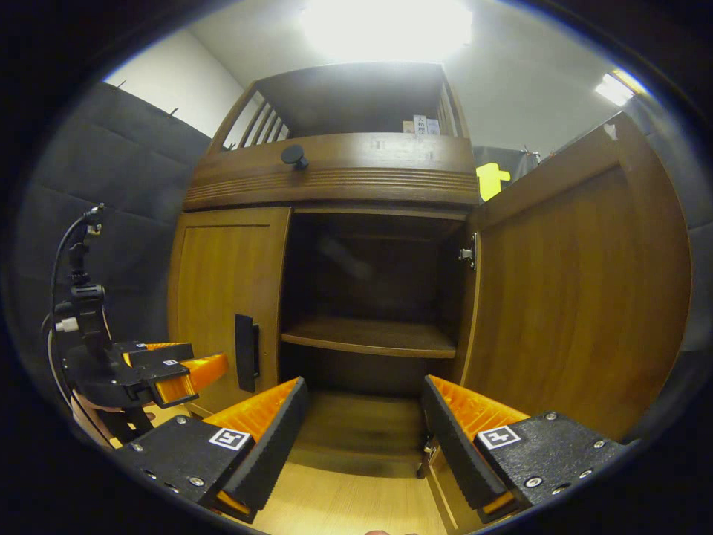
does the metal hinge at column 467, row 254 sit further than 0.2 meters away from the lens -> Yes.
